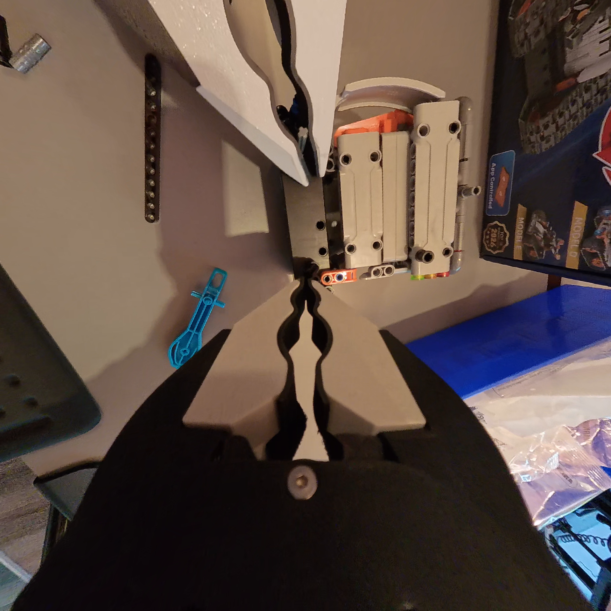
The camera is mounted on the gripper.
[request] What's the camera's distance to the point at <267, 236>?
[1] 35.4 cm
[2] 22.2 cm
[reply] [2] 22.2 cm
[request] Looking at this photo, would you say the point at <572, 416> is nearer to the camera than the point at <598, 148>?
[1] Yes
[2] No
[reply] [2] No
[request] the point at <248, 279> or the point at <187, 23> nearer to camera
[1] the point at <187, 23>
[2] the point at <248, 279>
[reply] [1] the point at <187, 23>
